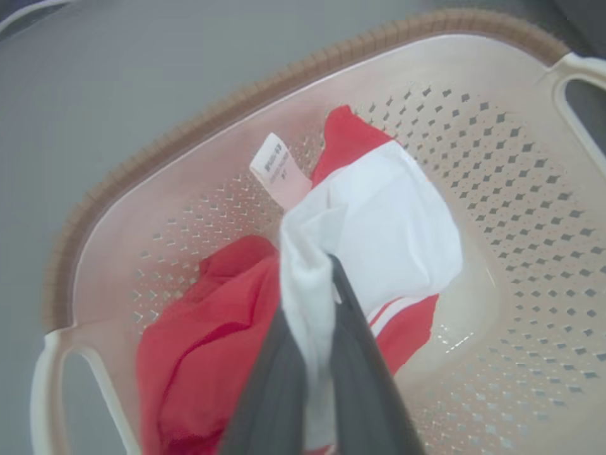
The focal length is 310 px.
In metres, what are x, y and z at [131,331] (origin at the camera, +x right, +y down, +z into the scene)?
(-0.116, 0.071, 0.210)

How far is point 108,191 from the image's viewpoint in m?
0.193

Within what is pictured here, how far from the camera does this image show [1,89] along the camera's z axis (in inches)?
13.83

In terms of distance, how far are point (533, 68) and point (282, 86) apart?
14.4 centimetres

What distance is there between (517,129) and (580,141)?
3.6 cm

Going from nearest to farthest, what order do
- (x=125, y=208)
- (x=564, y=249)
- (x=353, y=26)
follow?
1. (x=564, y=249)
2. (x=125, y=208)
3. (x=353, y=26)

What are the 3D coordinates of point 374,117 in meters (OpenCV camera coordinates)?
(0.061, -0.092, 0.257)

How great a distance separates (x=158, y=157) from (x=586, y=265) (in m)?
0.264

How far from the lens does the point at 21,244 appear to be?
32.7 cm

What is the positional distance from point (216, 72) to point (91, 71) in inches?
5.48

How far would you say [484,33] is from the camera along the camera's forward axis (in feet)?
0.533

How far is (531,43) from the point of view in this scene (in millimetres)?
148

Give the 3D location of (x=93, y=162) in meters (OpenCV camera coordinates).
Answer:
(-0.220, -0.069, 0.335)

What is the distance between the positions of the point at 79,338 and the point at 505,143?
28.2 centimetres

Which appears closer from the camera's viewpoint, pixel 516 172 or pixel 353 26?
pixel 516 172

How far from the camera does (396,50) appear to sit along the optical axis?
0.197 meters

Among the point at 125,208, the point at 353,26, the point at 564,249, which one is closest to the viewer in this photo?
the point at 564,249

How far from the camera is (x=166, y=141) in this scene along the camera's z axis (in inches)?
7.46

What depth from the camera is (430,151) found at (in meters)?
0.250

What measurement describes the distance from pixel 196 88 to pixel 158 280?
0.687ft

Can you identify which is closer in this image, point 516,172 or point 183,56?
point 516,172

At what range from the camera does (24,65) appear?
13.91 inches

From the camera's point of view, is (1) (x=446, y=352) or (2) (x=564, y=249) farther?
(1) (x=446, y=352)
